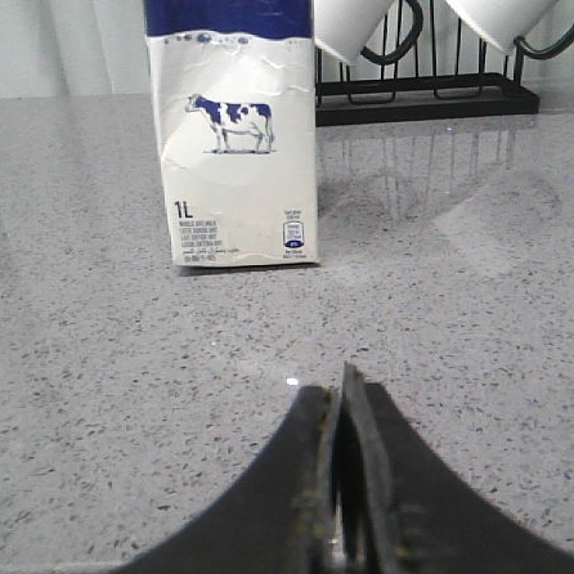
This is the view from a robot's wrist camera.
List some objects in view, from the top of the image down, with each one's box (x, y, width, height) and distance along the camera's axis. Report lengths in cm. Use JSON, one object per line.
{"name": "white milk carton", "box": [145, 0, 173, 266], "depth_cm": 27.8}
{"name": "black dish rack", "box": [315, 0, 224, 126], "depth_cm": 67.0}

